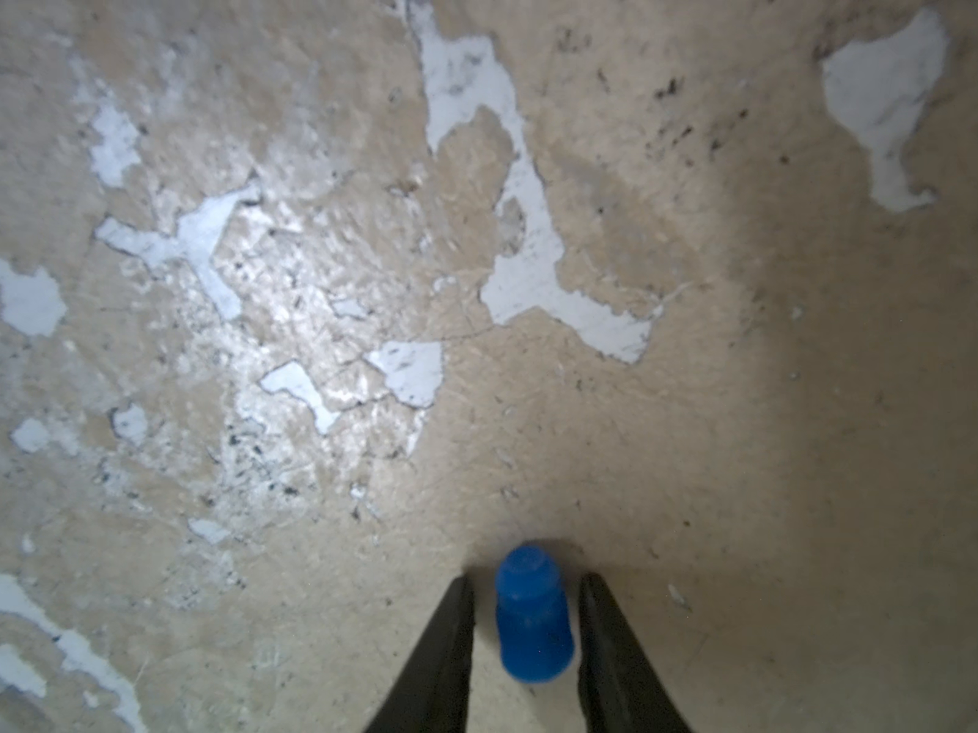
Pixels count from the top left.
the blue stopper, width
0.6 inches

